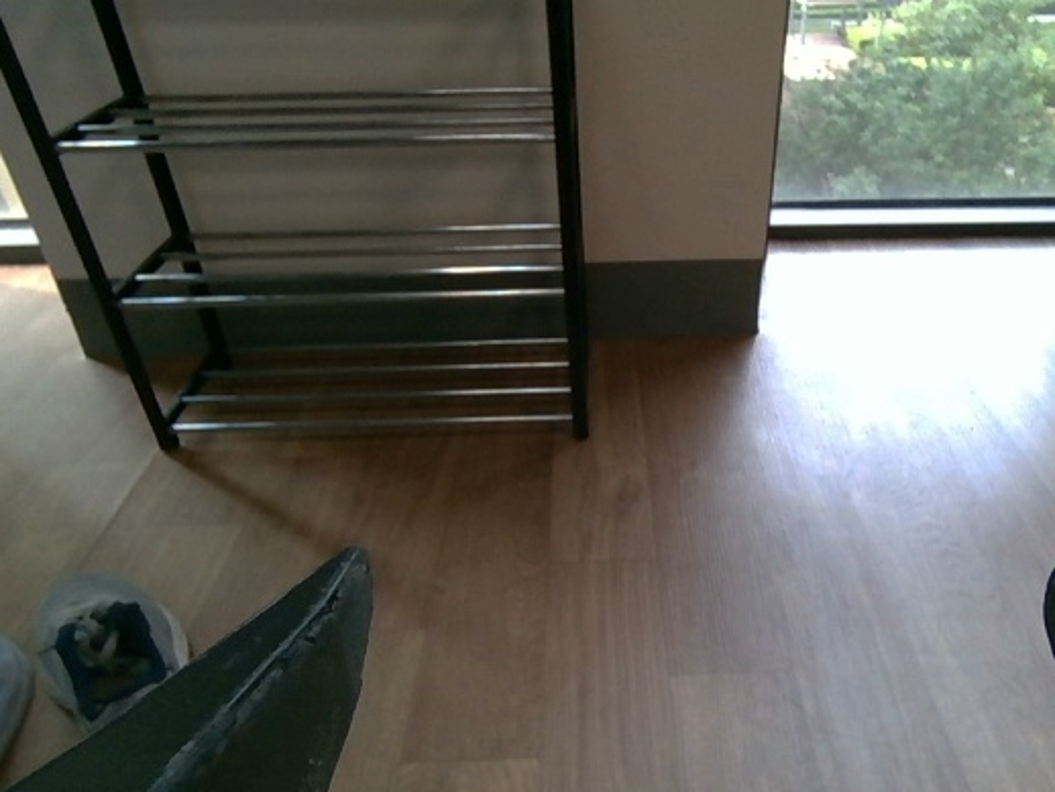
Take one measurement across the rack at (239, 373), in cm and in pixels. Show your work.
True size ≈ 52.2 cm
Opposite edges: (45, 174), (576, 159)
Size in pixels = sqrt((576 - 45)^2 + (174 - 159)^2) = 531 px
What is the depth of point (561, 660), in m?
0.701
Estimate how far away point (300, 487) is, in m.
0.893
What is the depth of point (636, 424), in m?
0.994
